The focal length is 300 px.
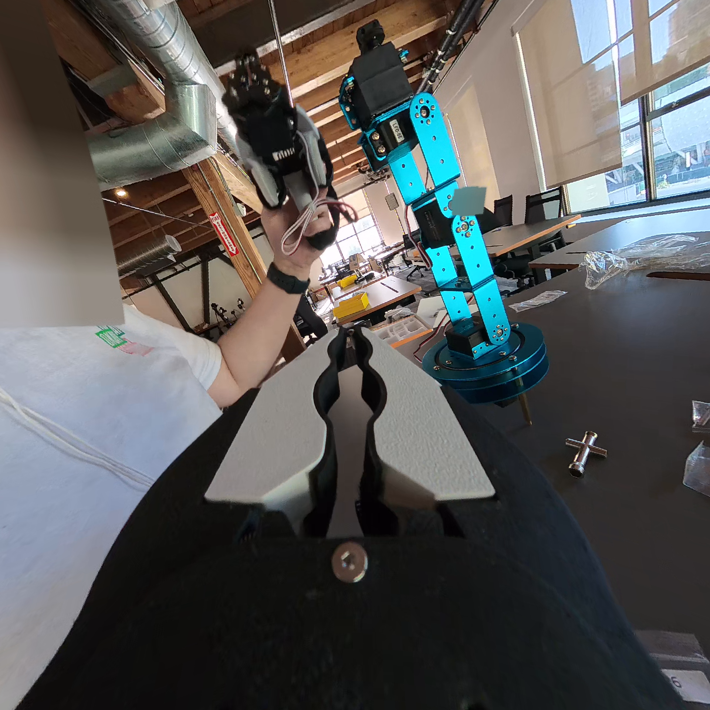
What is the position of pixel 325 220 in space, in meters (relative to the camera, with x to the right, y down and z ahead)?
(-0.038, -0.173, 0.383)

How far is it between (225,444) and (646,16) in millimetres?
4786

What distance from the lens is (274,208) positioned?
36.8 centimetres

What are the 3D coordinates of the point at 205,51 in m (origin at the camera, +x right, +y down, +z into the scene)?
(-1.308, -2.652, 2.604)

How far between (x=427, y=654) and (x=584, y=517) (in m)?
0.23

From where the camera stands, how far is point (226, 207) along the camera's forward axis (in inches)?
126.05

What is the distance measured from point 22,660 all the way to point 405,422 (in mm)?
220

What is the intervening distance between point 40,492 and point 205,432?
0.18 meters

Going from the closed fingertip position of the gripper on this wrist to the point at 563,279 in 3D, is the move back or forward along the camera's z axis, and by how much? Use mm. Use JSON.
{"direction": "forward", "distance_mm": 422}

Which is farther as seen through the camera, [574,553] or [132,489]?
[132,489]

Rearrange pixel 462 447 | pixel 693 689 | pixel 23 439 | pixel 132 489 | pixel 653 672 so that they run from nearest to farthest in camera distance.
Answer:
pixel 653 672 < pixel 462 447 < pixel 693 689 < pixel 23 439 < pixel 132 489

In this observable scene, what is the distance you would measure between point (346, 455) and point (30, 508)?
26.5 cm

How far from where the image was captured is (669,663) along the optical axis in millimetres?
134

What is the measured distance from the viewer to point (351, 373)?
595 mm

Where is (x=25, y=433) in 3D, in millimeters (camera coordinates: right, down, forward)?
(-204, 48, 184)

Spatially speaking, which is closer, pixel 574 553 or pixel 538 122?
pixel 574 553

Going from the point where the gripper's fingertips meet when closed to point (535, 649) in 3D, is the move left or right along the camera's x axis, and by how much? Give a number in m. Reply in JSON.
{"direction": "right", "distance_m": 0.026}

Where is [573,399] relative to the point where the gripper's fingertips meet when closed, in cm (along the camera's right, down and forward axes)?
(22.0, 5.8, 14.4)

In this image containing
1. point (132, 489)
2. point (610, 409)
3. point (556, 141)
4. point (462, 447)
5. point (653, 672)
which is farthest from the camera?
point (556, 141)

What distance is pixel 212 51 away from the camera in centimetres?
260.7

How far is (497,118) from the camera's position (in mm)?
4501

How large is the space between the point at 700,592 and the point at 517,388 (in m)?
0.15

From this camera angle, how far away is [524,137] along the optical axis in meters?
4.21

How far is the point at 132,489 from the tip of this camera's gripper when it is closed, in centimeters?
20.3

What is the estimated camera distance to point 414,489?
0.07 metres

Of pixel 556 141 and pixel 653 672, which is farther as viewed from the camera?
pixel 556 141

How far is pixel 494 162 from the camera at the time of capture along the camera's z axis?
16.200 ft
